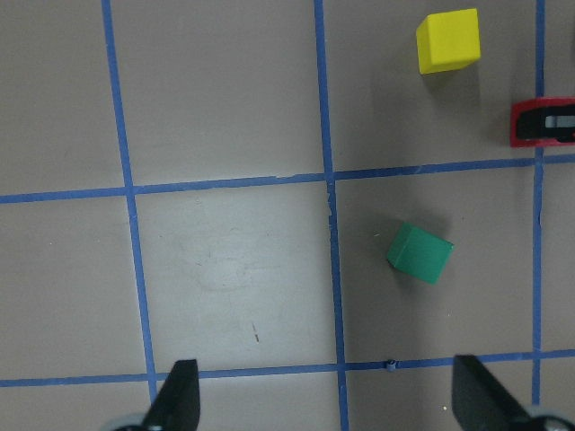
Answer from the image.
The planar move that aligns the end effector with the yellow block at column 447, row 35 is 14.5 cm right and 21.0 cm up.
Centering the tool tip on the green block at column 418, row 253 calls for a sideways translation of 12.3 cm right.
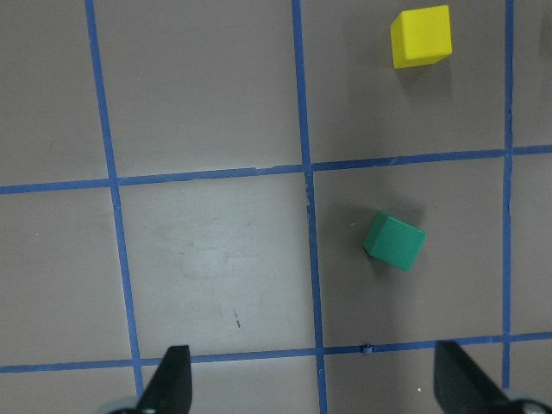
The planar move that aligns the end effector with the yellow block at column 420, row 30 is 13.4 cm right and 21.3 cm up.
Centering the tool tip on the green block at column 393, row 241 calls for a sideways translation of 11.4 cm right.
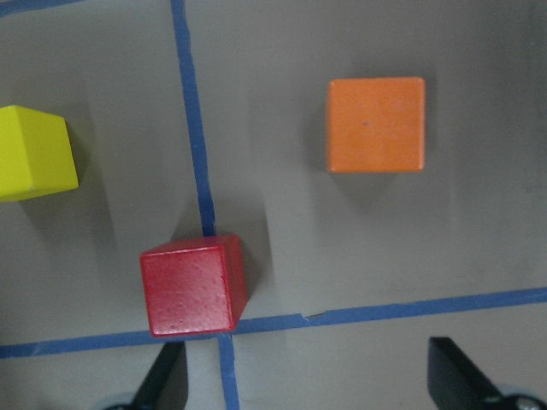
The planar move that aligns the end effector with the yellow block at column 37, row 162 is 15.2 cm left and 7.4 cm up.
